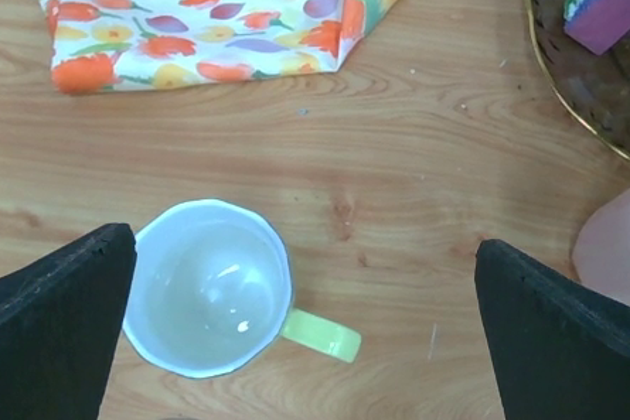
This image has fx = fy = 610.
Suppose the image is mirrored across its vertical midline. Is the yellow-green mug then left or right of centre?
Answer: Right.
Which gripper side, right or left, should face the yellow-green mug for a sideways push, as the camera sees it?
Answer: Left.
